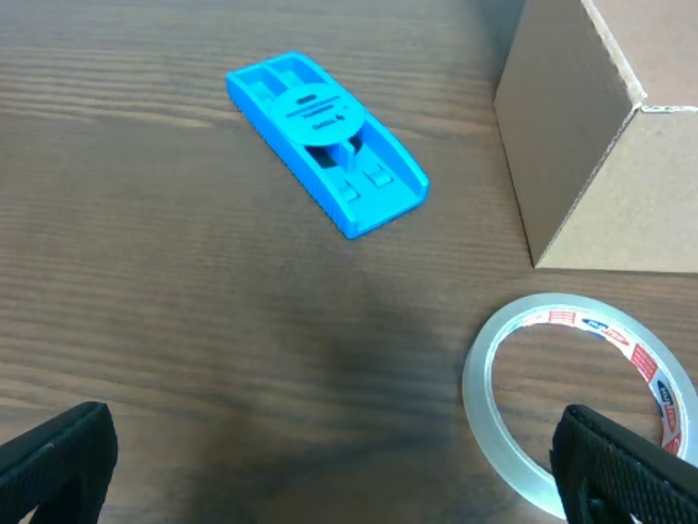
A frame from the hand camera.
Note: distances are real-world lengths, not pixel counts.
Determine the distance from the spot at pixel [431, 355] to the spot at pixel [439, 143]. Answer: 0.141 metres.
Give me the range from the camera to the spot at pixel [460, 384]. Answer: 0.206 metres.
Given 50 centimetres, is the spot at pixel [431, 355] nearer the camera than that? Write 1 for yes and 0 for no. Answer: 1
